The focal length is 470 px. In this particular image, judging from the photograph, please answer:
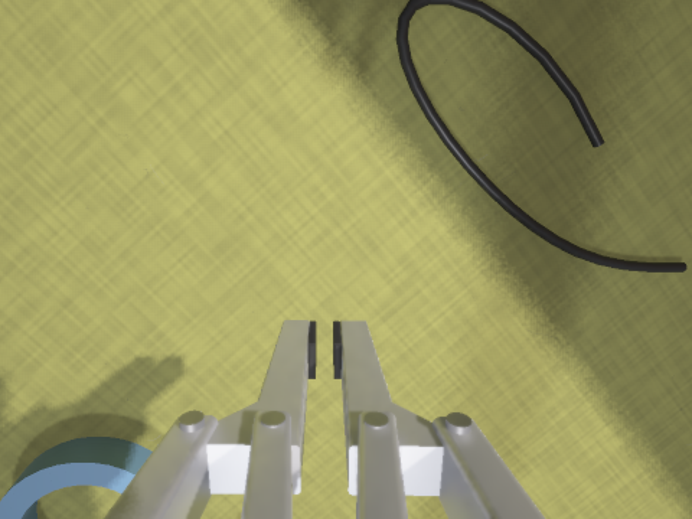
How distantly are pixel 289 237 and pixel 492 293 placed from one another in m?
0.13

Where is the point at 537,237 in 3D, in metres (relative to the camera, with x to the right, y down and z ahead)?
(0.111, -0.013, 0.282)

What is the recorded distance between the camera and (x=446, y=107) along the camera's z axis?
25.7 cm

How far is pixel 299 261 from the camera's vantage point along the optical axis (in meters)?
0.26

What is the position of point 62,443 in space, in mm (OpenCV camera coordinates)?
(-167, 108, 266)

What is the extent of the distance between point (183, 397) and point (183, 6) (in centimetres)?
21.2

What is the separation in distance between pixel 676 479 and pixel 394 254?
0.858ft

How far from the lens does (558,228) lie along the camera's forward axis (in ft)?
0.93

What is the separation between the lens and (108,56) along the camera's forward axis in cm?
22.6

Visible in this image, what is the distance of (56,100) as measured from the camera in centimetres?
22.7

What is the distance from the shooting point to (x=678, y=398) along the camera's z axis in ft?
1.06

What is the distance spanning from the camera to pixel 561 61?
26.1 cm

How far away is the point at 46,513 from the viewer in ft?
0.90

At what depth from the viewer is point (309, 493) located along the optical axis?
0.30m

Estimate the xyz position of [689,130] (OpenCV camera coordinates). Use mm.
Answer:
(196, -74, 281)

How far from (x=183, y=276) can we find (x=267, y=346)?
0.207 feet

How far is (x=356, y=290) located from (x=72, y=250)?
15.8cm
